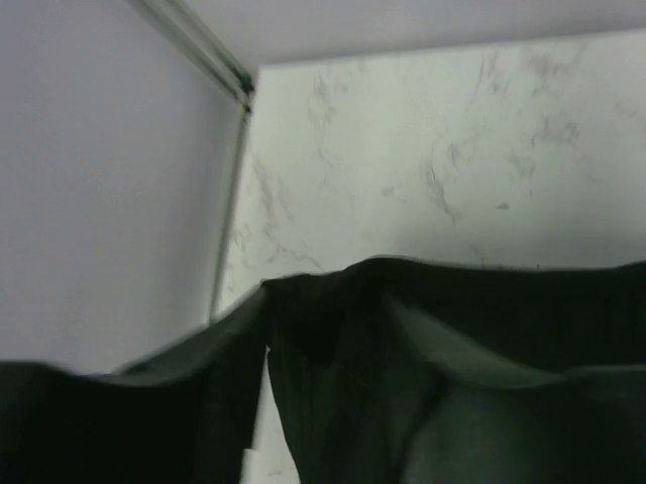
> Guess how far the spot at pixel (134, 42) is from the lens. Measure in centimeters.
Looks like 37.4 cm.
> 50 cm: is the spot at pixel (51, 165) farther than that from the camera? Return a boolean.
false
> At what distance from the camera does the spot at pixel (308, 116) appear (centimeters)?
Somewhere near 45.0 cm.
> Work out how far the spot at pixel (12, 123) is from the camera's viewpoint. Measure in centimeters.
Close to 28.3 cm.
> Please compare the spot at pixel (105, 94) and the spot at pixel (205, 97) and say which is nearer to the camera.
The spot at pixel (105, 94) is closer to the camera.
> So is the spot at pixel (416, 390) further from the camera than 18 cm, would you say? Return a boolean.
false
